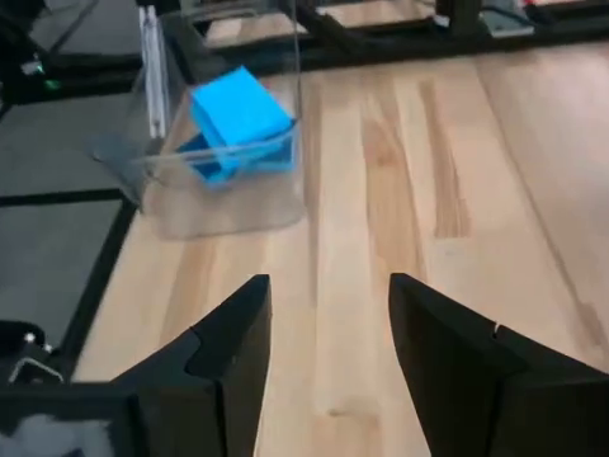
how far is the surface at [453, 310] from the surface at [51, 293] in real life
Answer in centimetres.
163.0 cm.

how far is the near-corner bin at [264, 202] from the surface at [335, 321] in real life
Answer in centimetres.
14.1 cm.

how far is the surface at [152, 36] from the surface at [485, 78] in real life
Answer in centimetres.
39.2 cm.

how far is the surface at [138, 321] from the surface at [368, 74] in real life
Answer in centimetres.
39.1 cm.

Which is closer to the camera if you compare the near-corner bin at [264, 202] and the surface at [368, 74]?
The near-corner bin at [264, 202].

The surface at [51, 293] and the surface at [152, 36]: which one is nearer to the camera?
The surface at [152, 36].

Along the viewing direction, how far away is the surface at [138, 321]? Answer in centimetres.
33.7 cm.

How far is the surface at [453, 310] from where the picture was taken? Answer in centimetres.
8.3 cm.

